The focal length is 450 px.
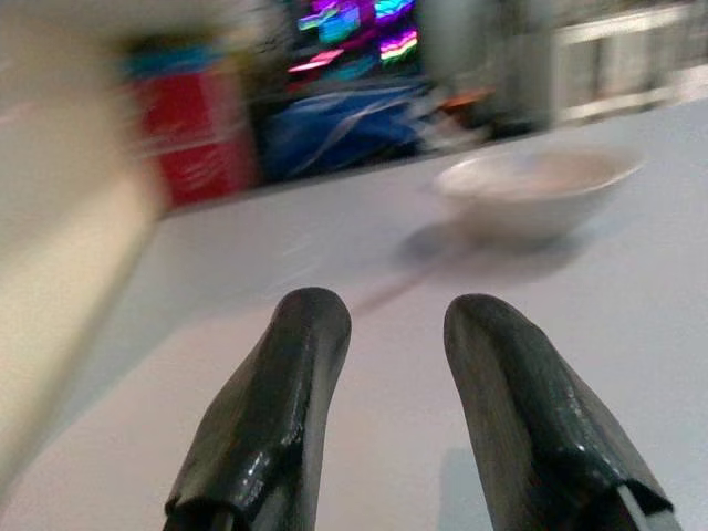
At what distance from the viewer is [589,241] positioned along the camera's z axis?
1.205ft

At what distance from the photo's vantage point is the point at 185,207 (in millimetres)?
743

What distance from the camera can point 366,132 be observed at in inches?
34.71

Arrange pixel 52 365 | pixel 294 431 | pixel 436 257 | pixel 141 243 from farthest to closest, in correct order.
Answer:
pixel 141 243
pixel 436 257
pixel 52 365
pixel 294 431

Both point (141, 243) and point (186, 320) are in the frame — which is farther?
point (141, 243)

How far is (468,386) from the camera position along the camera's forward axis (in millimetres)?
90

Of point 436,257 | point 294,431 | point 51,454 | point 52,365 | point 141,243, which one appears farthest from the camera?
point 141,243

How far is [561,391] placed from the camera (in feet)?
0.214

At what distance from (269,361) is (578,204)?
1.190 ft

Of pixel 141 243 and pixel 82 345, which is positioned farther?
pixel 141 243

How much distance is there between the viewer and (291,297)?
3.78 inches

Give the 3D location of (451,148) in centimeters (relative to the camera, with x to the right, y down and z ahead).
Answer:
(18.5, -23.0, 90.4)

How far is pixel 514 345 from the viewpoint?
75 millimetres

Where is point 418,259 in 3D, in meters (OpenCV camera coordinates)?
(0.049, -0.004, 0.376)

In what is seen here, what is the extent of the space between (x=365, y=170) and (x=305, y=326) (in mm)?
687

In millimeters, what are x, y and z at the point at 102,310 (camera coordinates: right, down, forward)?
(-221, 40, 389)

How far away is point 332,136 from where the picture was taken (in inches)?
34.61

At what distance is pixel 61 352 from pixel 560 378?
0.351 meters

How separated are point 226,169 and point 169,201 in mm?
116

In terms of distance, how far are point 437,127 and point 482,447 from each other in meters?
0.880

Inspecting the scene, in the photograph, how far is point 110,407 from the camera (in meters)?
0.265

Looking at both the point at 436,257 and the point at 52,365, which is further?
the point at 436,257

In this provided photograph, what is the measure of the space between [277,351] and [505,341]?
0.124 ft
